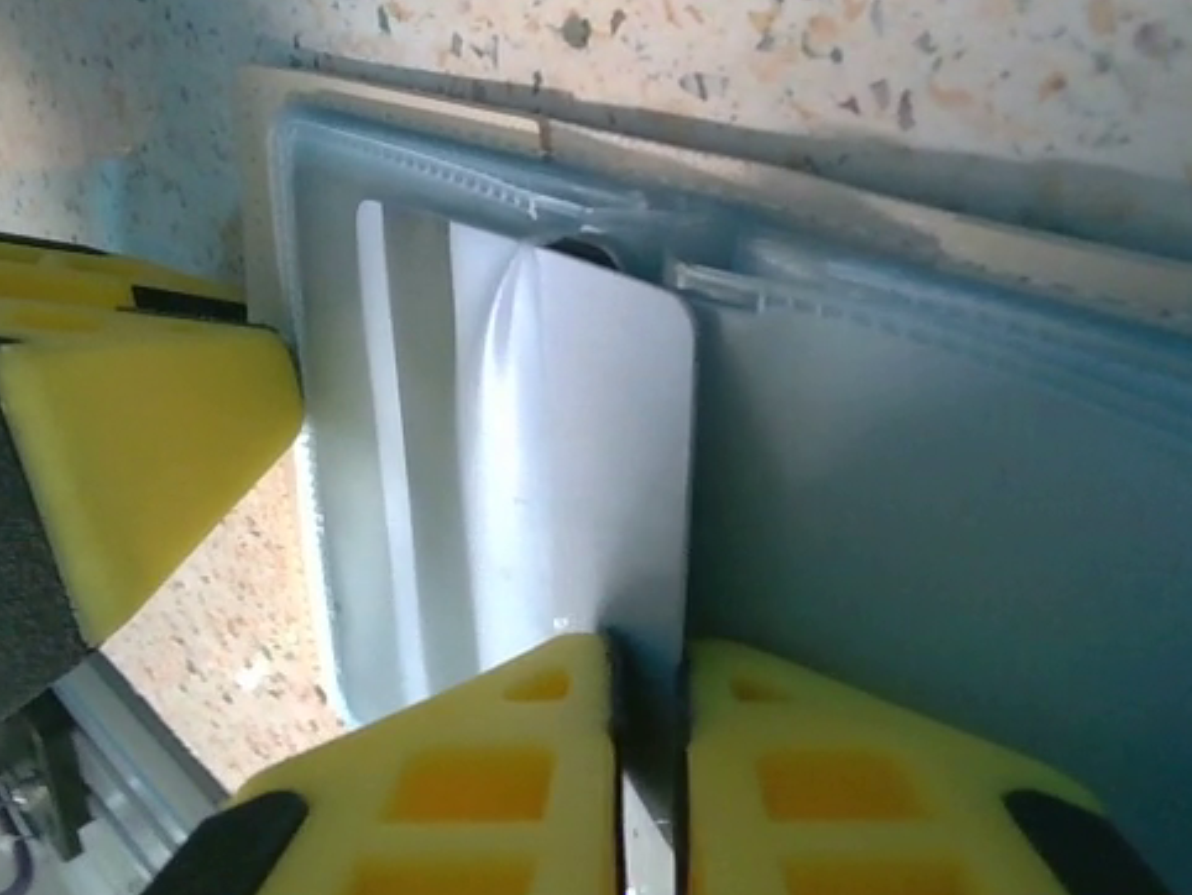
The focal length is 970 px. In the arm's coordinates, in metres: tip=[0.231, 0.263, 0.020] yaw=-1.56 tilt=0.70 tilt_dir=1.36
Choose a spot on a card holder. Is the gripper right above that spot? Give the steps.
Card holder: at (1030, 545)
Going straight down, the gripper lands at: (734, 621)
Error right in the picture ≈ 0.030 m
Error up in the picture ≈ 0.024 m
Picture right, in the arm's axes = (cos(yaw), sin(yaw)) = (cos(-1.56), sin(-1.56)) = (0.011, -1.000)
Picture up, in the arm's axes = (-sin(yaw), cos(yaw)) = (1.000, 0.011)
Move = error right × picture right + error up × picture up = 0.030 × (0.011, -1.000) + 0.024 × (1.000, 0.011) = (0.024, -0.030) m
Goal = tip + move = (0.231, 0.263) + (0.024, -0.030) = (0.255, 0.233) m
Distance to move = √(0.024² + (-0.030)²) = 0.038 m
Lined up (within 0.02 m)? 0.038 ≥ 0.02, so no
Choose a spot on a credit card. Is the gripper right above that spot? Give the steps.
Credit card: at (587, 443)
Going straight down, the gripper lands at: (734, 621)
Error right in the picture ≈ -0.009 m
Error up in the picture ≈ 0.023 m
Picture right, in the arm's axes = (cos(yaw), sin(yaw)) = (cos(-1.56), sin(-1.56)) = (0.011, -1.000)
Picture up, in the arm's axes = (-sin(yaw), cos(yaw)) = (1.000, 0.011)
Move = error right × picture right + error up × picture up = -0.009 × (0.011, -1.000) + 0.023 × (1.000, 0.011) = (0.023, 0.009) m
Goal = tip + move = (0.231, 0.263) + (0.023, 0.009) = (0.254, 0.272) m
Distance to move = √(0.023² + 0.009²) = 0.025 m
Lined up (within 0.02 m)? 0.025 ≥ 0.02, so no
